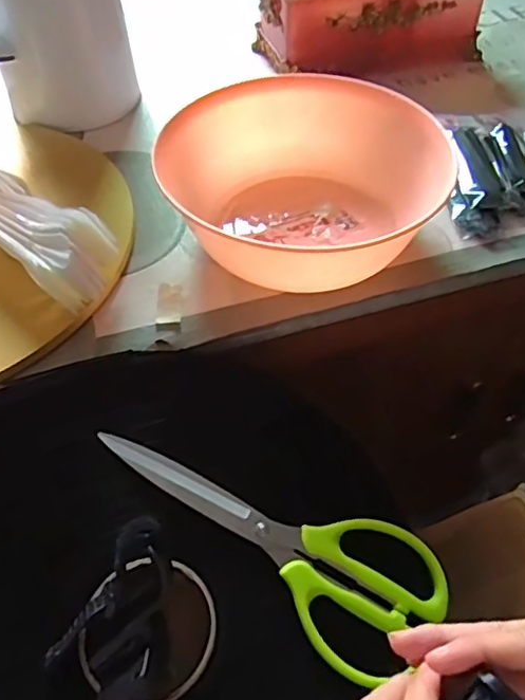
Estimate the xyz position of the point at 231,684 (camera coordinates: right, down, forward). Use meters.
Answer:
(-0.019, 0.205, 0.377)

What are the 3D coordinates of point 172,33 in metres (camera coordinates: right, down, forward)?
(-0.126, -0.444, 0.829)

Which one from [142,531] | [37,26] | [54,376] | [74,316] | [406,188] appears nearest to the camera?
[142,531]

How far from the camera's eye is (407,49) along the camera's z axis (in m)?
0.734

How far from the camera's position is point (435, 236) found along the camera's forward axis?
0.547 metres

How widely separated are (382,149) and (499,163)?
0.128 metres

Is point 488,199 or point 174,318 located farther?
point 488,199

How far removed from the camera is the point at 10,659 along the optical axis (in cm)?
35.9

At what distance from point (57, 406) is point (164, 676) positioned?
18.2 cm

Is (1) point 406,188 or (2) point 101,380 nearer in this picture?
(2) point 101,380

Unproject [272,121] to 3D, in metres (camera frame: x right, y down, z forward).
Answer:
(0.009, -0.218, 0.563)

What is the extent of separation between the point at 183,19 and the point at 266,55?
0.604 ft

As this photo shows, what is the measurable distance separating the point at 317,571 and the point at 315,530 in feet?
0.084

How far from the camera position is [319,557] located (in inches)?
15.56

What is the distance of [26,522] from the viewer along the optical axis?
0.392 m

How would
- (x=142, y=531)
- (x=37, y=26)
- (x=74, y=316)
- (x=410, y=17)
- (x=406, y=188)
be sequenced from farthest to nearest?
1. (x=410, y=17)
2. (x=37, y=26)
3. (x=406, y=188)
4. (x=74, y=316)
5. (x=142, y=531)

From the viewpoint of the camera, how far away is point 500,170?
0.578m

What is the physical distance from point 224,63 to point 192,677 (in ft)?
2.301

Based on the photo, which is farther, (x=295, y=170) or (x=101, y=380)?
(x=295, y=170)

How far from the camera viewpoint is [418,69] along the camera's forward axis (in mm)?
751

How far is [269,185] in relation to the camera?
0.572m

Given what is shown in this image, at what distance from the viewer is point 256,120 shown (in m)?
0.560

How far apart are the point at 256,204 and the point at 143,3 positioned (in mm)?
519
